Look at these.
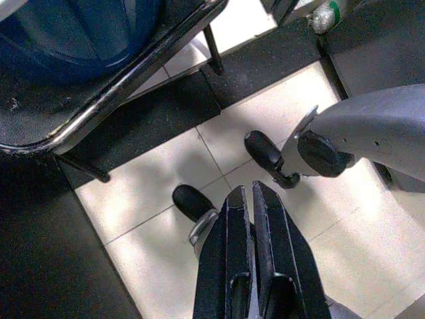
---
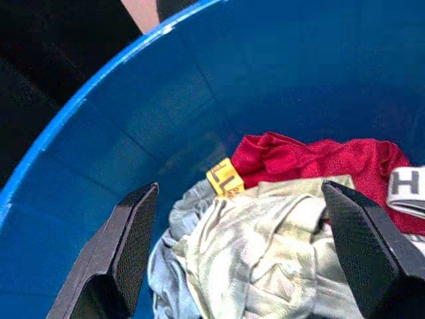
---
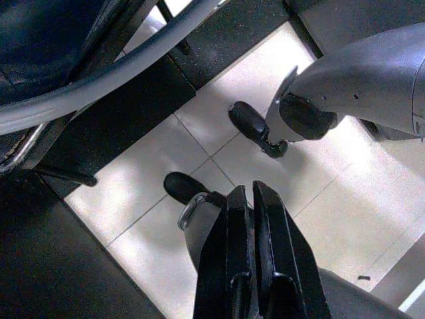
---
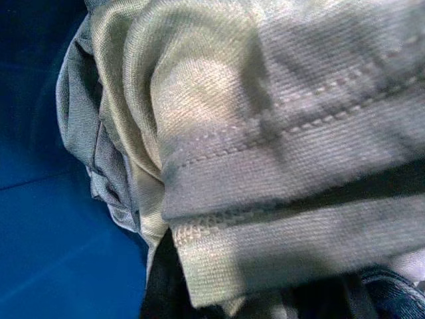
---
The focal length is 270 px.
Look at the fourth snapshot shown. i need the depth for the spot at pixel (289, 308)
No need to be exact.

~7 centimeters.

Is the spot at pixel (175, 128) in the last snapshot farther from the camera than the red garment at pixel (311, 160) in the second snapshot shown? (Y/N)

N.

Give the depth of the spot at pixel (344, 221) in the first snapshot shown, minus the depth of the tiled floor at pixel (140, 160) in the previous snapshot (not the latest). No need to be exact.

10 centimeters.

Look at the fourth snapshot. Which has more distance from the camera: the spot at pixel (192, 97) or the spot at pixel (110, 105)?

The spot at pixel (110, 105).

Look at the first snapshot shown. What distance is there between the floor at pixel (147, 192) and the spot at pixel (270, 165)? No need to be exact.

~32 centimeters.

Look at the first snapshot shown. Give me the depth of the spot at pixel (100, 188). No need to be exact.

~65 centimeters.

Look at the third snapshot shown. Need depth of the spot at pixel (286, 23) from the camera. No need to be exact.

~73 centimeters.

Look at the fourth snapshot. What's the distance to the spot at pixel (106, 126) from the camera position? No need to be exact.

~11 centimeters.

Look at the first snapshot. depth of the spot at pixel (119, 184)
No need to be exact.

~66 centimeters.

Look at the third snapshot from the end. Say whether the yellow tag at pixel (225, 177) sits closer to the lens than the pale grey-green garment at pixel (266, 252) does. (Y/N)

N.

